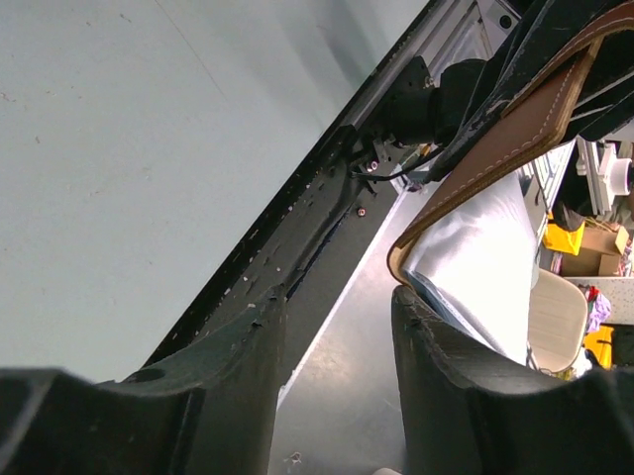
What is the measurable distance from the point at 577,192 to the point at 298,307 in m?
1.310

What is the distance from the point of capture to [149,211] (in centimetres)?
33.3

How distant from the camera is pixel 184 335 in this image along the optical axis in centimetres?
35.8

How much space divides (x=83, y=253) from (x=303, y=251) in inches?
7.97

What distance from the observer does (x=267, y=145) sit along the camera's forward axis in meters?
0.406

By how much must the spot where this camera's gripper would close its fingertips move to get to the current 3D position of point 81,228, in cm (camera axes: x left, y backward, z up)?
(16.9, -15.2, 2.6)

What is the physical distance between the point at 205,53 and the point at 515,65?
286 millimetres

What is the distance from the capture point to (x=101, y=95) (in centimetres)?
30.4

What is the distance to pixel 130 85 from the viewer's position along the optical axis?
318 mm

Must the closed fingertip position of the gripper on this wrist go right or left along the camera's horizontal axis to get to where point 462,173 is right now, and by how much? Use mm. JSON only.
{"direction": "right", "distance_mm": 37}

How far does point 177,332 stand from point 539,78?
32.0 centimetres

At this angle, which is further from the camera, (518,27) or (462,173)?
(518,27)

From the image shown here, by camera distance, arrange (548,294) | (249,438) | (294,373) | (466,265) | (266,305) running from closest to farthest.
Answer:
(249,438) < (266,305) < (466,265) < (294,373) < (548,294)

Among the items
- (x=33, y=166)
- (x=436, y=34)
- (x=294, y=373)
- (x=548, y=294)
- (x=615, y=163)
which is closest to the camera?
(x=33, y=166)

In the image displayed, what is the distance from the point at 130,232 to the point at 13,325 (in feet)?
0.300

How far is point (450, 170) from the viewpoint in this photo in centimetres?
15.5

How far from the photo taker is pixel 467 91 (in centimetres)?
41.8

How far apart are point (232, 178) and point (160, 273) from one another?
0.334 ft

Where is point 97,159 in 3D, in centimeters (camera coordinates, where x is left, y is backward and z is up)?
(15.2, -30.5, 5.4)

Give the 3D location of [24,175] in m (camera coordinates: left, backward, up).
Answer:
(0.183, -0.277, 0.039)

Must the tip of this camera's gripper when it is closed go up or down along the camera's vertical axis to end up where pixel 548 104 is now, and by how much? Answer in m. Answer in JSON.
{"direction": "up", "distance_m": 0.053}

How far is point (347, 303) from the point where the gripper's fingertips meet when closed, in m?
0.349

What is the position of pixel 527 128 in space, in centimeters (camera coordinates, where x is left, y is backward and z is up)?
(-5.3, -10.4, 2.8)

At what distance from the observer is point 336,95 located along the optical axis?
1.529ft

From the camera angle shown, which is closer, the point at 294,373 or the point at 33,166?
the point at 33,166

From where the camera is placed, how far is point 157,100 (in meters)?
0.332

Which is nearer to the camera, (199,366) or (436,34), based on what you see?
(199,366)
